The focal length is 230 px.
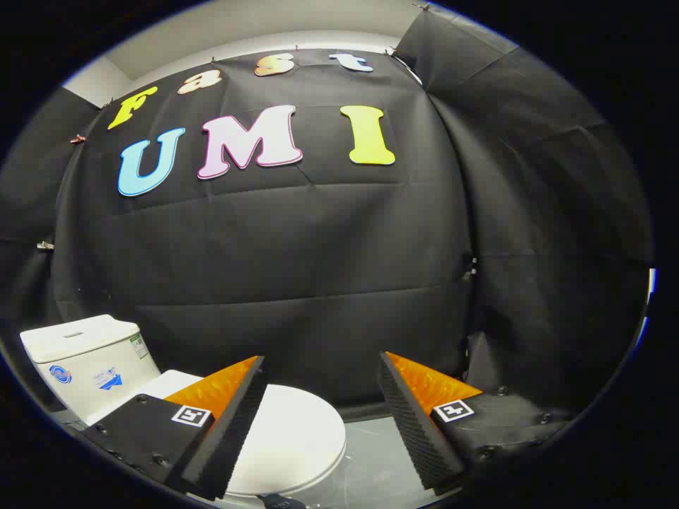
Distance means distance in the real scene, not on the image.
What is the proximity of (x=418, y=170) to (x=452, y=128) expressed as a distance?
293 millimetres

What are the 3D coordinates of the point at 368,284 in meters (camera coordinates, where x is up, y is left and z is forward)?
(-0.105, -0.091, 0.704)

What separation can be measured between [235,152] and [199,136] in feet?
0.669

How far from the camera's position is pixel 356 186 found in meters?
0.719

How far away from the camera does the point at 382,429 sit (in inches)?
21.63

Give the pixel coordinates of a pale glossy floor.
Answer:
(373, 459)

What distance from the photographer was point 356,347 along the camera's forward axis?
0.687 metres

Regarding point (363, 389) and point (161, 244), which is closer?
point (161, 244)

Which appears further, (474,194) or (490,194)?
(474,194)

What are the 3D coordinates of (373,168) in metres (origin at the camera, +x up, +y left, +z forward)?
(0.333, -0.117, 0.731)

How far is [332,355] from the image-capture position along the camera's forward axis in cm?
67.4

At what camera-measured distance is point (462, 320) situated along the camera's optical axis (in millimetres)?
764

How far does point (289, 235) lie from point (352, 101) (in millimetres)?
676

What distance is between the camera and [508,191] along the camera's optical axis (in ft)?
1.841

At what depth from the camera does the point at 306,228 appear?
68.8cm

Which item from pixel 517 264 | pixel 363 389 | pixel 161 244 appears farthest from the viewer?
pixel 363 389

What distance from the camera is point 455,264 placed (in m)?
0.745

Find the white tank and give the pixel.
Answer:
[86, 356]

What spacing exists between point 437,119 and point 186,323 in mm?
1302
